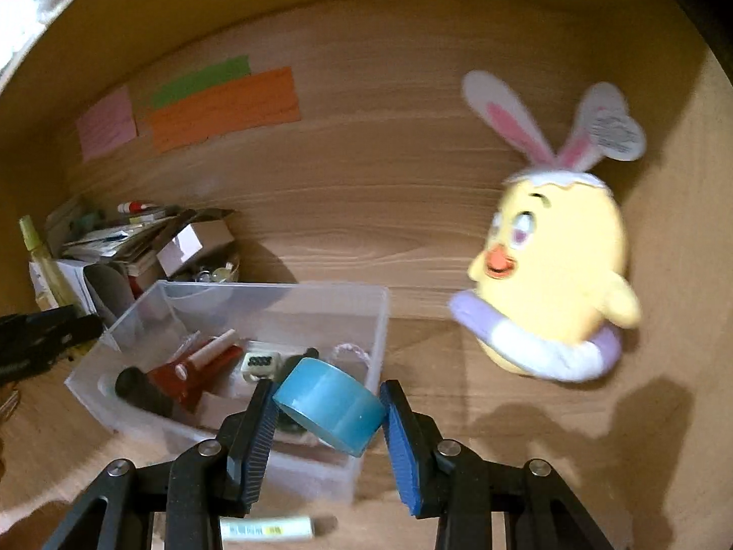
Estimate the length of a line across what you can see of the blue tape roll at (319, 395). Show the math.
Physical size ≈ 3.5 cm
Edges: (288, 376), (374, 433)
Size in pixels = sqrt((374 - 288)^2 + (433 - 376)^2) = 103 px
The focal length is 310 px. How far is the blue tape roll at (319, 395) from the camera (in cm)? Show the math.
Depth = focal length * physical size / size in pixels = 310 * 3.5 / 103 = 10.5 cm
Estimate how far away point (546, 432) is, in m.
0.19
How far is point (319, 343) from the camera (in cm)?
30.7
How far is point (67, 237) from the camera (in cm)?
36.3
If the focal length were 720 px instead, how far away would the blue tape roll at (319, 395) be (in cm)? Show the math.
Depth = focal length * physical size / size in pixels = 720 * 3.5 / 103 = 24.5 cm
